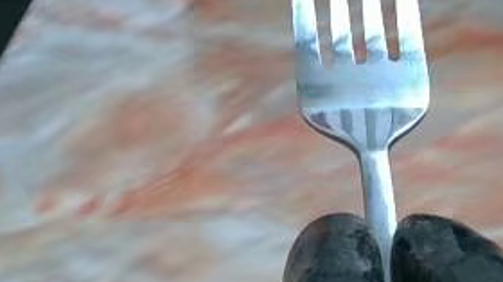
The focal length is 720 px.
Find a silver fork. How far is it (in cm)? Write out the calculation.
Position in the image: (367, 103)
Edges: (296, 86), (427, 70)
Size in pixels = sqrt((427 - 296)^2 + (86 - 70)^2) = 132 px
Actual size ≈ 2.3 cm
Depth = focal length * actual size / size in pixels = 720 * 2.3 / 132 = 12.5 cm
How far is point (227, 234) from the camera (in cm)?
35.3
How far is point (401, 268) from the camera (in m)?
0.088
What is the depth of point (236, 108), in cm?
47.2
